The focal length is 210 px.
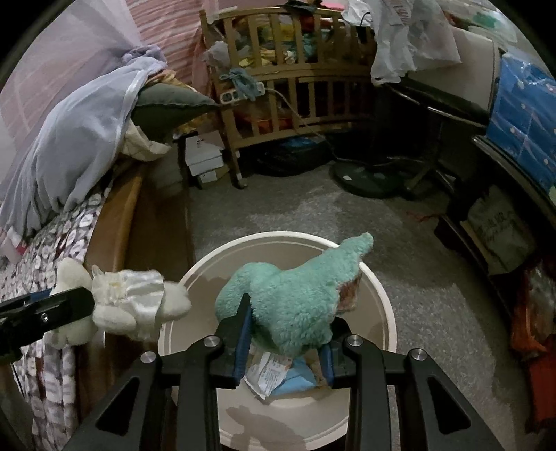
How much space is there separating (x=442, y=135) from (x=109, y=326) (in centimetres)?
107.9

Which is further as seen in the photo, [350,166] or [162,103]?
[350,166]

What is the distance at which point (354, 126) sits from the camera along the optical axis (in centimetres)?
89.9

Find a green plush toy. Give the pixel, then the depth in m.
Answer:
[295,298], 0.084 m

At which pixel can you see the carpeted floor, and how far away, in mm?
(434, 278), 592 mm

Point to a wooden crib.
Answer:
[295,80]

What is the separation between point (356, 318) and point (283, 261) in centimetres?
12.9

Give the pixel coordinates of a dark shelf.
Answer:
(476, 249)

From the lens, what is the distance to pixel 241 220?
0.845m

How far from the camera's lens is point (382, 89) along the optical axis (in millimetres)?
600

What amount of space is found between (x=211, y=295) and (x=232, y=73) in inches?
30.07

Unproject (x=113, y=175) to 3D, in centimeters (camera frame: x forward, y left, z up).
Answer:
(30.4, 31.8, 13.5)

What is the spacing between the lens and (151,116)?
0.280m

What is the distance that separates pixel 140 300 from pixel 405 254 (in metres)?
0.768

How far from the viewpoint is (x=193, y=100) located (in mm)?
320

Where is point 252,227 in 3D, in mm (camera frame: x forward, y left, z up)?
(816, 106, 71)

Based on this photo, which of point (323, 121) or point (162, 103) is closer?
point (162, 103)

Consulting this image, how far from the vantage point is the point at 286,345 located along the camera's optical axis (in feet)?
0.269

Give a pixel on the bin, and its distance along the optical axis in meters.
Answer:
(382, 305), 0.205 meters

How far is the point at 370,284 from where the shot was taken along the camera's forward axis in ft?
0.740

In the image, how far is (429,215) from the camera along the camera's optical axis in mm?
764

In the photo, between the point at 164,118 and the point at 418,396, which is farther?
the point at 164,118
